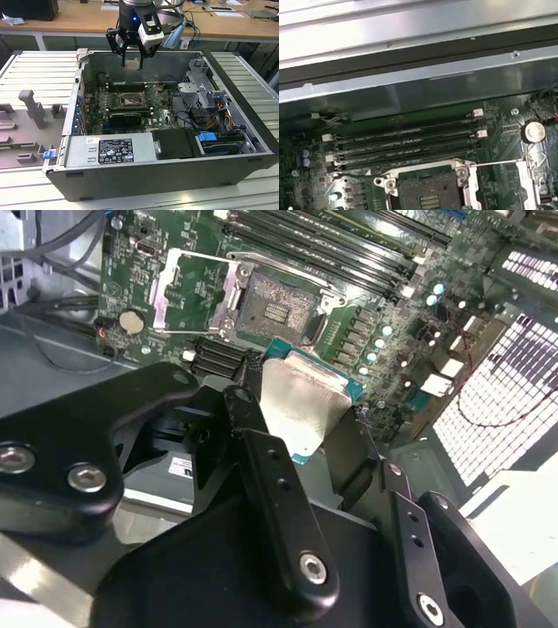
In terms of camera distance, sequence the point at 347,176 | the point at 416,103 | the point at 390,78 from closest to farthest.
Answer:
the point at 390,78 → the point at 416,103 → the point at 347,176

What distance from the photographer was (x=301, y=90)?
0.579 feet

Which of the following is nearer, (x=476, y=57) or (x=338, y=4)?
(x=476, y=57)

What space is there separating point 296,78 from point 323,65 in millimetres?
17

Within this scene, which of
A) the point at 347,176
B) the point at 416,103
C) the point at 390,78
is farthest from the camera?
the point at 347,176

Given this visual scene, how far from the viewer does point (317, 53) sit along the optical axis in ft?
1.195

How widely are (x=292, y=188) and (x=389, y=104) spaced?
132 mm

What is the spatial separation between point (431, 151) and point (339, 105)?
10.1 cm

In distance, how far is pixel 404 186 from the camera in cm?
30.7

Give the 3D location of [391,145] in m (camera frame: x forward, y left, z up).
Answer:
(0.317, 0.027, -0.040)

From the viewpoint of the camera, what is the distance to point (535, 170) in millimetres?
313

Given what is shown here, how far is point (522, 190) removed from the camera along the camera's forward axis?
310 millimetres

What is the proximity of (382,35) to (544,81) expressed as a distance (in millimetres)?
181

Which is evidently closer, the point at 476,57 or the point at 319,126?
the point at 476,57

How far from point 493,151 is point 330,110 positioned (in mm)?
161

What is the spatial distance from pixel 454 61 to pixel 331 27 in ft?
0.758

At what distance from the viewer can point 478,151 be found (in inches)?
12.47

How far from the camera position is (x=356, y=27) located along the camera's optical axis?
369 mm

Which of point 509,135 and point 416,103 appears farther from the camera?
point 509,135

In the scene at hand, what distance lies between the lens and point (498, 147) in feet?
1.042

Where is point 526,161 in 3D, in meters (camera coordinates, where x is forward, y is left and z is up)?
(0.314, -0.107, -0.055)

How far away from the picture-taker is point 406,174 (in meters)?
0.311

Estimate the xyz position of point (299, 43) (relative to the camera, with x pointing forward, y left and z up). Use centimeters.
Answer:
(36.5, 13.4, 6.9)
